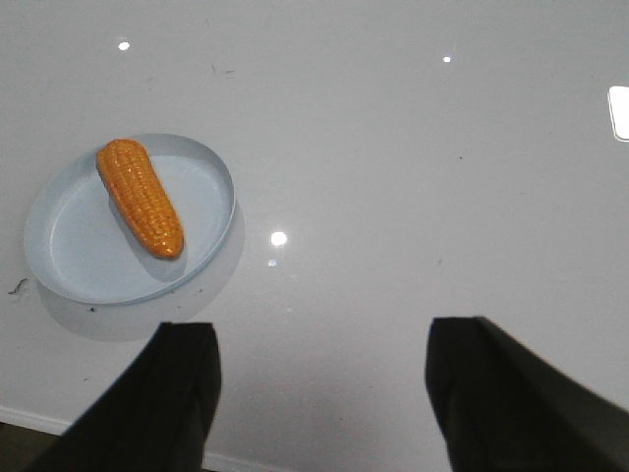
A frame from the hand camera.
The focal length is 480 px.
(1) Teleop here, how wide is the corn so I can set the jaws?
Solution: 4.0 cm
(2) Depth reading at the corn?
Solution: 41.7 cm
